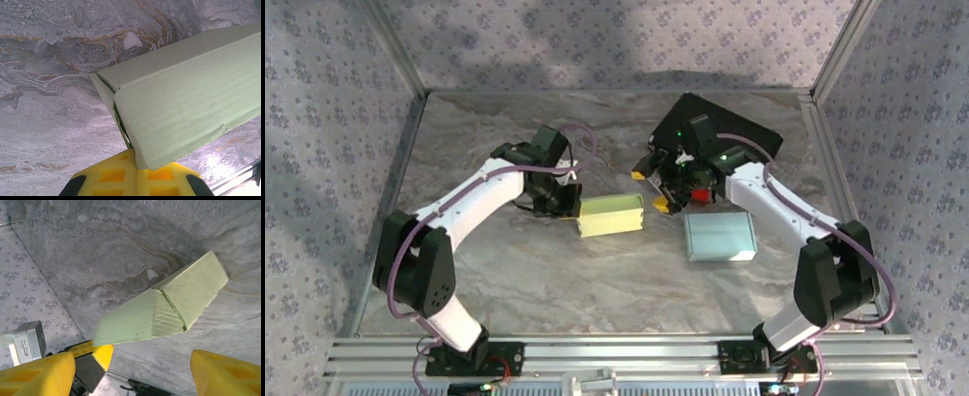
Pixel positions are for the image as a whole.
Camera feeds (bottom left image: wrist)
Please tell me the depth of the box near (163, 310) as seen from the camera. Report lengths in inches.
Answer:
4.7 inches.
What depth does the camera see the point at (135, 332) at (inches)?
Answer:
5.0 inches.
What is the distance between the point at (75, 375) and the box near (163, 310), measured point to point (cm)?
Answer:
15.8 centimetres.
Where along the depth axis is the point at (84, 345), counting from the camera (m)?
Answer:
0.242 metres.
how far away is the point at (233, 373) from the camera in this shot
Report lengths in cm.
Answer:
7.1 centimetres.
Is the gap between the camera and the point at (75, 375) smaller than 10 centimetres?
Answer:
No.
